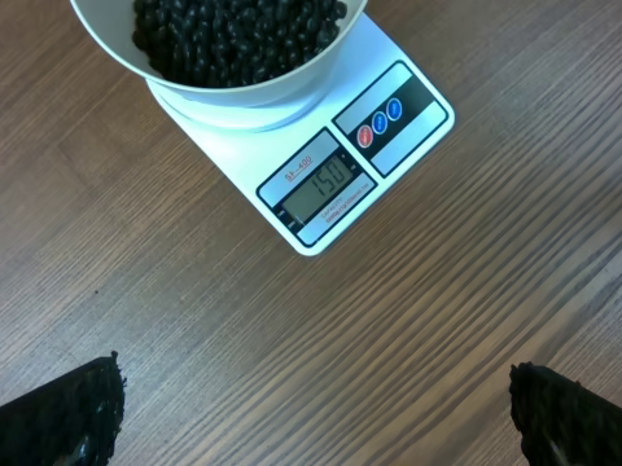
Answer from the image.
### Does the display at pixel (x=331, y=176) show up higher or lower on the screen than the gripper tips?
higher

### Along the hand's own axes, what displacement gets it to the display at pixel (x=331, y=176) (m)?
right: 0.002 m, then down: 0.021 m, then forward: 0.211 m

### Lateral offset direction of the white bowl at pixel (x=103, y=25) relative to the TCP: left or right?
left

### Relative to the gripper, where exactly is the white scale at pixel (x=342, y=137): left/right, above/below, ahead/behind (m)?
right: 0.010 m, then up: 0.003 m, then forward: 0.224 m

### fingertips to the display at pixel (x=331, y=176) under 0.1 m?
no

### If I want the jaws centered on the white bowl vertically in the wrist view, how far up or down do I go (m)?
up: 0.075 m

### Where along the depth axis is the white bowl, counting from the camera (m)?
roughly 0.228 m

